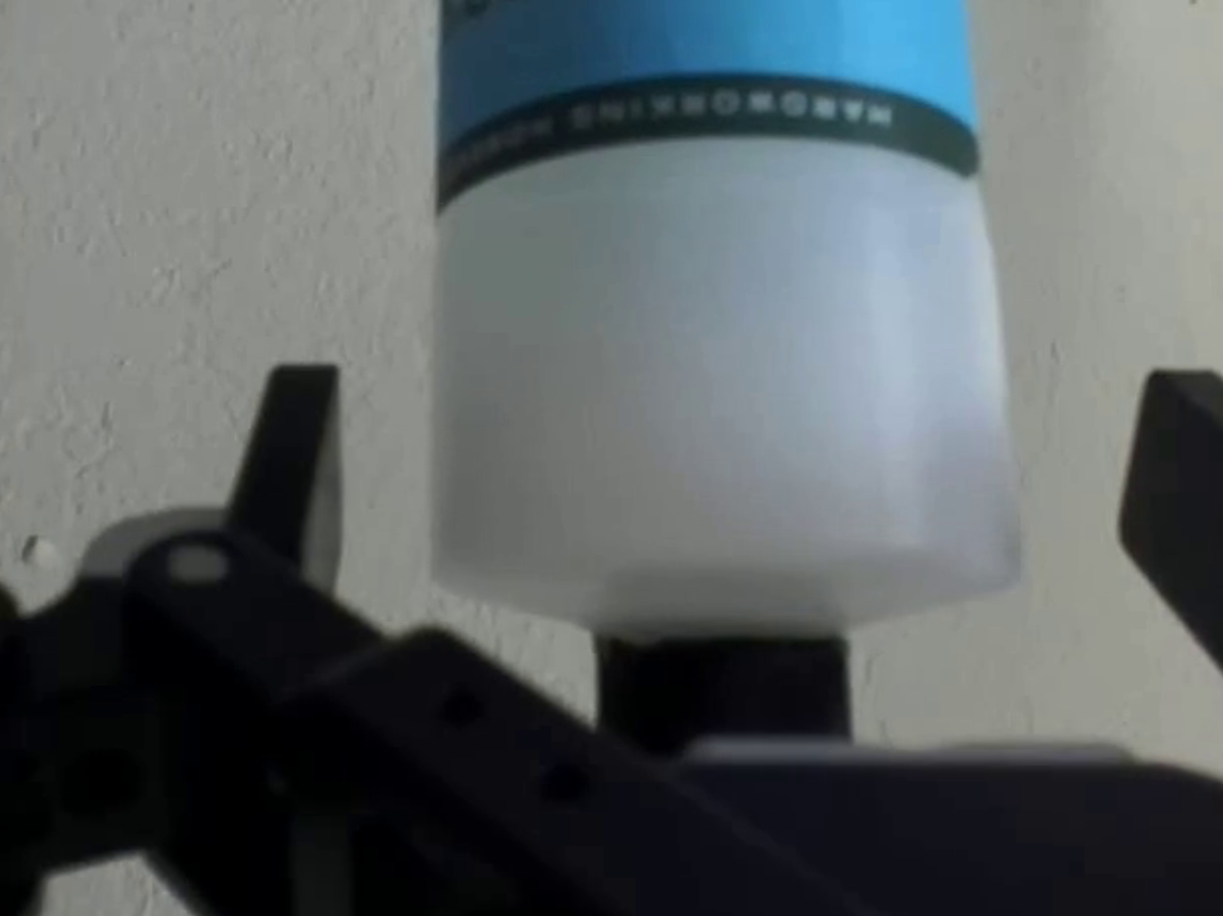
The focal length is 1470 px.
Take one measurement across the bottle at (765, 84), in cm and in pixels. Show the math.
True size ≈ 5.7 cm
Endpoints: (442, 84), (971, 84)
Size in the image = 971 - 442 = 529 px
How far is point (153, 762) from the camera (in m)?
0.12
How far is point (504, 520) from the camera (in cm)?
15.0
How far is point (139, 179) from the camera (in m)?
0.32
